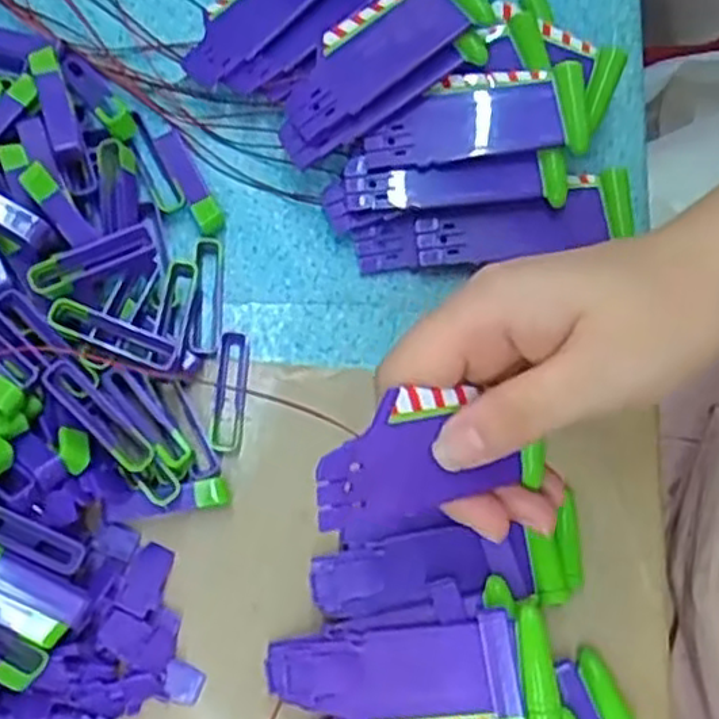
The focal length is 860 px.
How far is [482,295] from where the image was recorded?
0.253 meters

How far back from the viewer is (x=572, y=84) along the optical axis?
1.107 ft

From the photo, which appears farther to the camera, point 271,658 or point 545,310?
point 271,658

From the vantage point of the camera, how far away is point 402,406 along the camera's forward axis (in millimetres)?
258

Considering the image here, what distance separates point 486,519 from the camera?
0.920 feet

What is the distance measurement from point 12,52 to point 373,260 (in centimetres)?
17.1

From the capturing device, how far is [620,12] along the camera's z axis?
0.402 metres

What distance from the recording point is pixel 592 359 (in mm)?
248

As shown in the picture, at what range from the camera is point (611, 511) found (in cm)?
34.1

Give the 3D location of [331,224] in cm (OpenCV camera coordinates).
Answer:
(-1.2, -5.6, 35.4)

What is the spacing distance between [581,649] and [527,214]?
17.2 centimetres

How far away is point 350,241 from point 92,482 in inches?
5.40

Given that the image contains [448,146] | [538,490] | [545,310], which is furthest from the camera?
[448,146]

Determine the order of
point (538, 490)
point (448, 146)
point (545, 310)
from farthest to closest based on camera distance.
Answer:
1. point (448, 146)
2. point (538, 490)
3. point (545, 310)

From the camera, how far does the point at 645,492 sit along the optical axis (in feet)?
1.122

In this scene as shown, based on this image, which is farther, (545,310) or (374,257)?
(374,257)

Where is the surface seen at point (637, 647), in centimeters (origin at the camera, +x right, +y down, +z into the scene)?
(10.7, 11.1, 33.5)

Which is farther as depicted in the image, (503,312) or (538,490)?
(538,490)

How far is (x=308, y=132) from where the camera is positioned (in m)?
0.344

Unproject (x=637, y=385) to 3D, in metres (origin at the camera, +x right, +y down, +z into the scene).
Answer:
(0.080, 0.007, 0.248)

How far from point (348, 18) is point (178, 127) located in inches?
3.26

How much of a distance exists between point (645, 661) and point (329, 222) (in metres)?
0.213

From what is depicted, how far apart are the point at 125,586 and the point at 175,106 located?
19.3 centimetres
